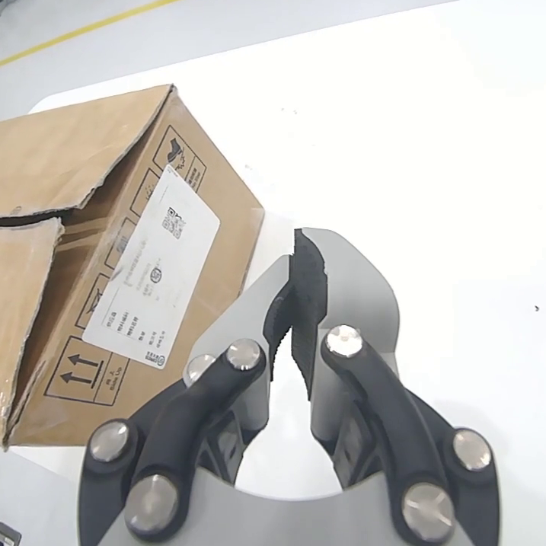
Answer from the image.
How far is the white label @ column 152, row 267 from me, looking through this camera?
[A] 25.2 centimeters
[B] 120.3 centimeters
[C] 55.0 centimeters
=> A
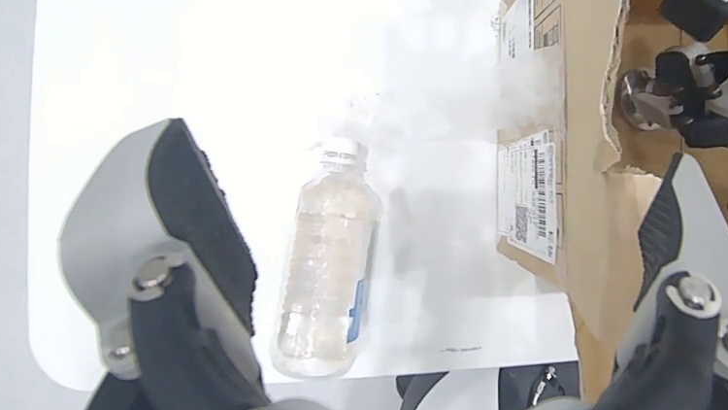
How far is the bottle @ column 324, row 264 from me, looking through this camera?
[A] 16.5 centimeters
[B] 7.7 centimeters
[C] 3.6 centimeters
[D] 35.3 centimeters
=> D
